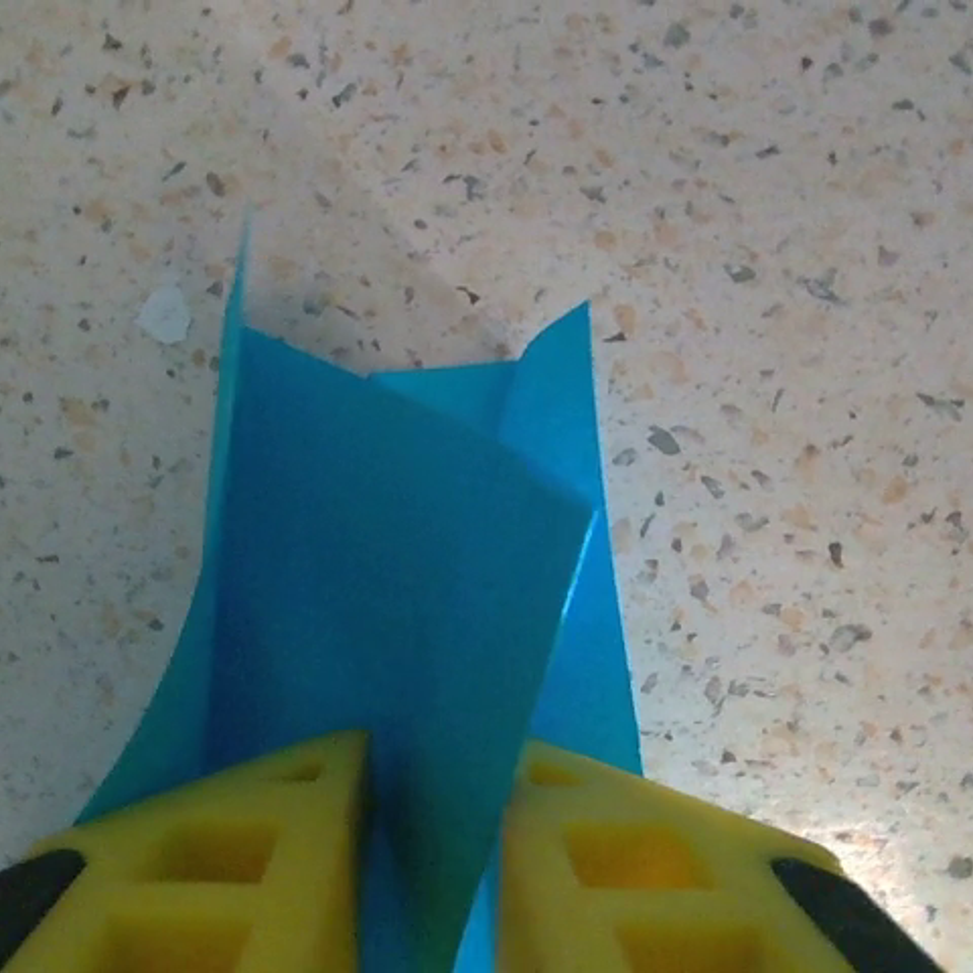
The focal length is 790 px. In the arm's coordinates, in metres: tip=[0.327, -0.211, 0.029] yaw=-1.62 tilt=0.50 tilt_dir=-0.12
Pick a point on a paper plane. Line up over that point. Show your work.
Paper plane: pixel (371, 588)
Where the gripper would land: (424, 775)
Error right in the image ≈ -0.006 m
Error up in the image ≈ 0.022 m
Image right, in the arm's axes = (cos(yaw), sin(yaw)) = (cos(-1.62), sin(-1.62)) = (-0.049, -0.999)
Image up, in the arm's axes = (-sin(yaw), cos(yaw)) = (0.999, -0.049)
Move = error right × image right + error up × image up = -0.006 × (-0.049, -0.999) + 0.022 × (0.999, -0.049) = (0.022, 0.005) m
Goal = tip + move = (0.327, -0.211) + (0.022, 0.005) = (0.349, -0.206) m
Length of the move = √(0.022² + 0.005²) = 0.023 m
Lined up already (within 0.02 m)? 0.023 ≥ 0.02, so no
